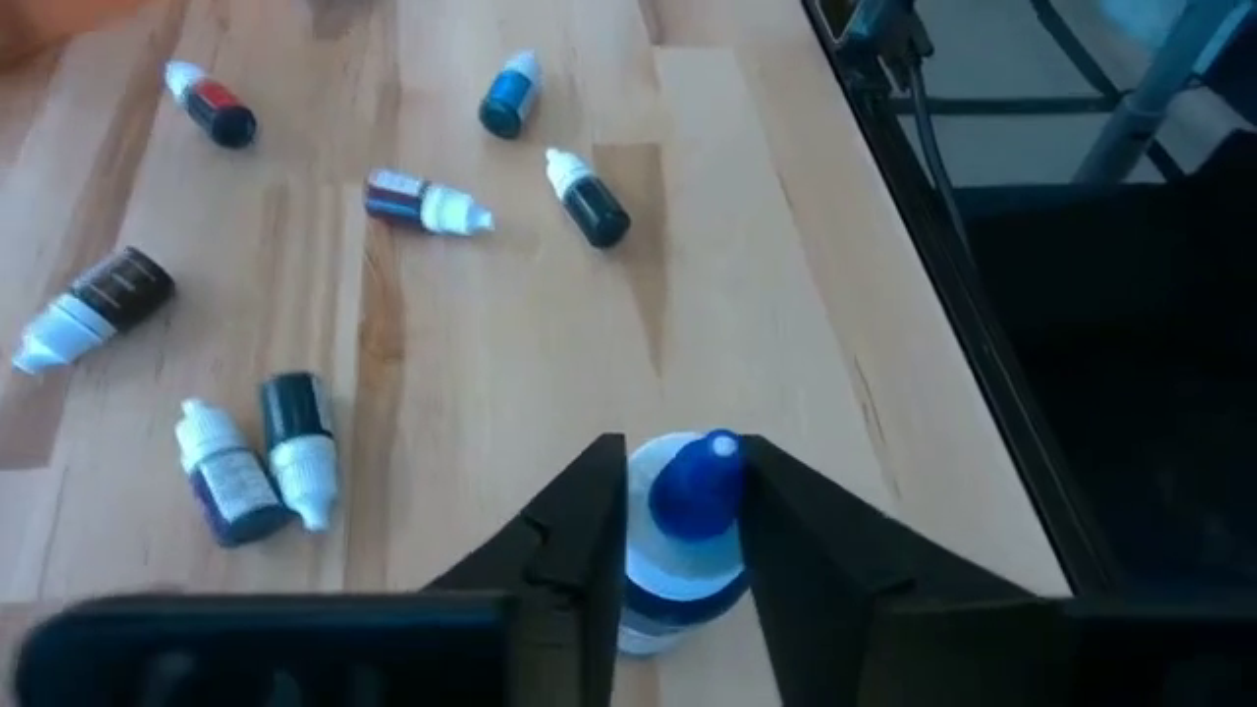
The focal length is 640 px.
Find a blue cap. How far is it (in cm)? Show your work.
Location: (696, 489)
Edge pixels: (695, 440), (695, 541)
Size in pixels = 541 - 440 = 101 px
Real size ~ 1.6 cm
Distance = focal length * real size / size in pixels = 640 * 1.6 / 101 = 10.1 cm
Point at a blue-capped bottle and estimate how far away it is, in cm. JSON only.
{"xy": [682, 552], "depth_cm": 10.2}
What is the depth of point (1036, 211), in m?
0.29
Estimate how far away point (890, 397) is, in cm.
23.6
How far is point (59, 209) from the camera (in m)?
0.24
